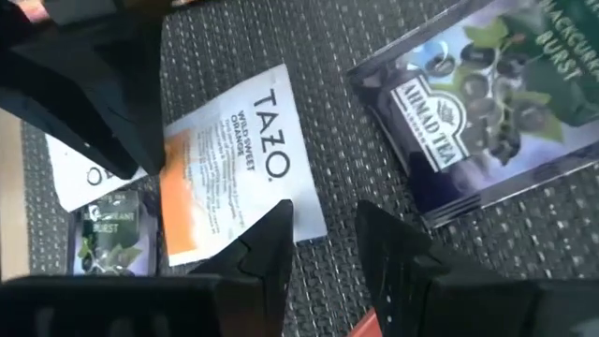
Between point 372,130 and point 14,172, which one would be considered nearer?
point 372,130

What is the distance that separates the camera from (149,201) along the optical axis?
0.139m

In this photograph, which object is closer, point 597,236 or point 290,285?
point 597,236

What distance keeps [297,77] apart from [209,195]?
0.194 ft

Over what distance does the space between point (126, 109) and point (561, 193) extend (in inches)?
5.43

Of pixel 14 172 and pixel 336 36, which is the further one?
pixel 14 172

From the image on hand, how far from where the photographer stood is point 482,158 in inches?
3.40

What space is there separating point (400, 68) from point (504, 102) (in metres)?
0.033

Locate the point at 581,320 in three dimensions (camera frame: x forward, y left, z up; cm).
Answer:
(3.6, -3.4, -1.8)

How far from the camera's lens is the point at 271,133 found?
0.387ft

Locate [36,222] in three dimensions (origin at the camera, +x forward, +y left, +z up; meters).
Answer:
(0.175, 0.151, -0.031)

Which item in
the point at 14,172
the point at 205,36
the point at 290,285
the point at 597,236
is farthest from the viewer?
the point at 14,172

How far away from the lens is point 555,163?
8.0 cm

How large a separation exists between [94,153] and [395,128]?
0.122m

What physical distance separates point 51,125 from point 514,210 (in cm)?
16.0

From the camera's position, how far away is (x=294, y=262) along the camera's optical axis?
10.6cm

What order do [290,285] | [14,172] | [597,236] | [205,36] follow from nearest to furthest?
[597,236] < [290,285] < [205,36] < [14,172]

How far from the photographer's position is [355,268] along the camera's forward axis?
0.098 m

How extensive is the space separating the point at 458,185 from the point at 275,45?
0.088 meters

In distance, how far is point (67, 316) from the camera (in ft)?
0.119

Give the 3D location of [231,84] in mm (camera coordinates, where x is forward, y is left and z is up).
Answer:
(132, 29, 36)

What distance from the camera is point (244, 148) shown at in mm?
122

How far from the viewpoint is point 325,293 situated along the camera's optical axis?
100 millimetres
